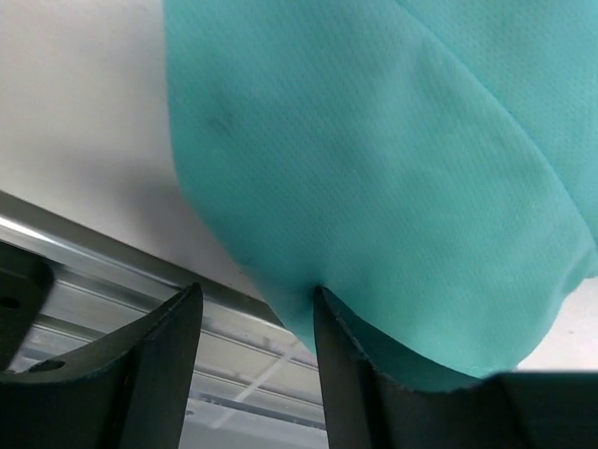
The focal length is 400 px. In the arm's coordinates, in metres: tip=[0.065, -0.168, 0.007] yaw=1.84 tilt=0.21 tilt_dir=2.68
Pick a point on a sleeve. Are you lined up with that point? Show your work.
Sleeve: at (375, 173)
Spot straight below the gripper: (255, 290)
Error right in the picture ≈ 0.039 m
Error up in the picture ≈ 0.047 m
Picture right, in the arm's axes = (cos(yaw), sin(yaw)) = (cos(1.84), sin(1.84)) = (-0.266, 0.964)
Picture up, in the arm's axes = (-sin(yaw), cos(yaw)) = (-0.964, -0.266)
Move = error right × picture right + error up × picture up = 0.039 × (-0.266, 0.964) + 0.047 × (-0.964, -0.266) = (-0.056, 0.025) m
Target = tip + move = (0.065, -0.168) + (-0.056, 0.025) = (0.009, -0.143) m
Length of the move = √((-0.056)² + 0.025²) = 0.061 m
Lined up (within 0.02 m)? 0.061 ≥ 0.02, so no
